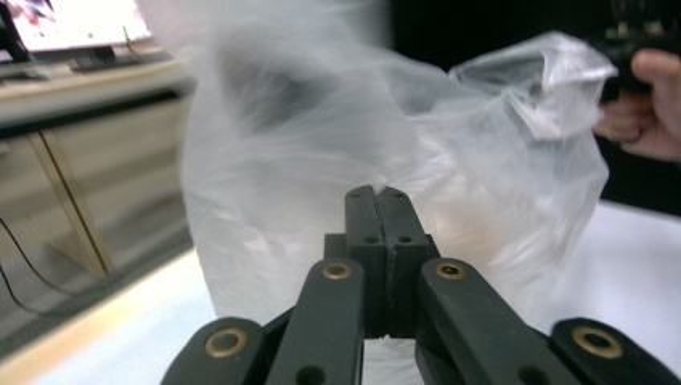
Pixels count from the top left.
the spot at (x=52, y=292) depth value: 51.7 inches.
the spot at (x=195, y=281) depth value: 16.4 inches.
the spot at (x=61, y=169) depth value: 48.4 inches.
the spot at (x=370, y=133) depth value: 6.2 inches.
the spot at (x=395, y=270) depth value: 3.2 inches.
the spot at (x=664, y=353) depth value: 12.7 inches.
